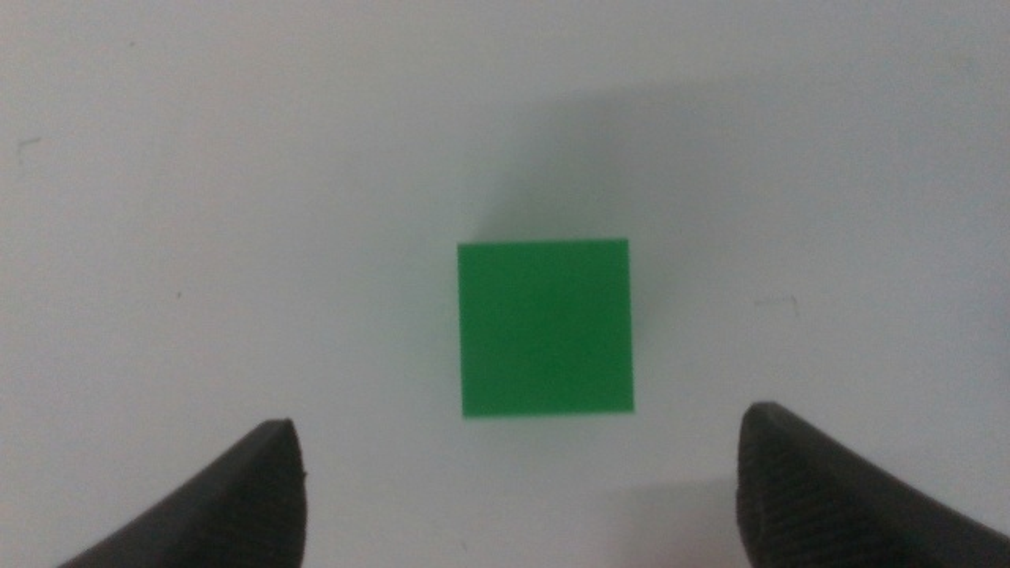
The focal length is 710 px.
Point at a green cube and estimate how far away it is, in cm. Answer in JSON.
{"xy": [545, 294], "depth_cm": 20.4}
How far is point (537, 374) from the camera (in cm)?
20.6
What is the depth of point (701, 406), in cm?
25.2
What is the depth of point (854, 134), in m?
0.25
